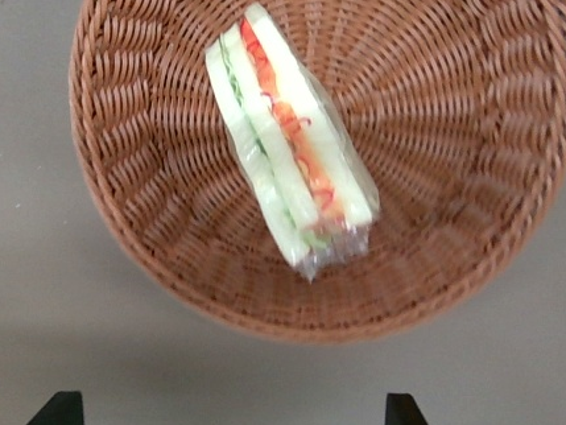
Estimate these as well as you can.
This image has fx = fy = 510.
Is it more than 70 cm from the camera to the spot at pixel 54,112? Yes or no? Answer: no
Compute the depth of the spot at pixel 516,250 in camera coordinates. A rough figure will do. Answer: approximately 32 cm
What is the distance between the spot at pixel 253,285 and the spot at pixel 162,87, measured point to point? A rough figure will do. Answer: approximately 15 cm
how far away is the spot at pixel 253,285 from the camera in this shot
A rough figure will do. Answer: approximately 36 cm
Where along the depth axis is the spot at pixel 162,87, counting from the camera? A rough figure will do. Answer: approximately 33 cm
What's the distance from my viewpoint to the spot at pixel 383,288? A rough figure will do. Answer: approximately 35 cm
Tell me the distance from the camera to the spot at pixel 562,123. A rough figure will do. Answer: approximately 29 cm
Is the separation between the spot at pixel 226,263 and the camera under 20 cm? Yes or no? Answer: no
